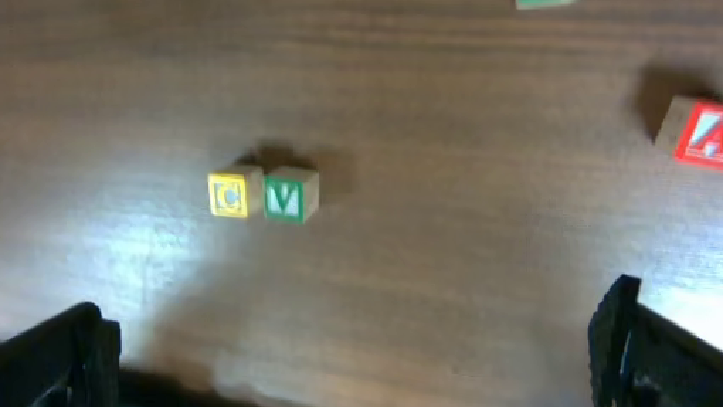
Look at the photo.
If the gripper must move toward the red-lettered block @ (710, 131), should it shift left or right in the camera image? Right.
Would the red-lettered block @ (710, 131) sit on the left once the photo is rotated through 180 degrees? Yes.
